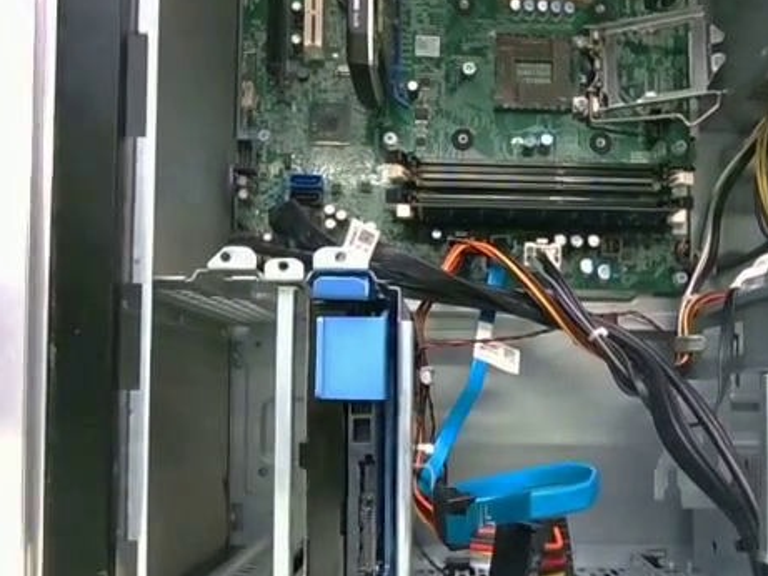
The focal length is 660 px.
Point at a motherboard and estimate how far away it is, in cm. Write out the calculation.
Pixel: (512, 105)
Opposite edges: (238, 111), (693, 133)
Apparent span = sqrt((693 - 238)^2 + (133 - 111)^2) = 456 px
Actual span ≈ 24.5 cm
Distance from the camera = focal length * actual span / apparent span = 660 * 24.5 / 456 = 35.5 cm
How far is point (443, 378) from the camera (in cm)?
36.1
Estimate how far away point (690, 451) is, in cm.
24.8
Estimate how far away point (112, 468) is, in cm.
19.0
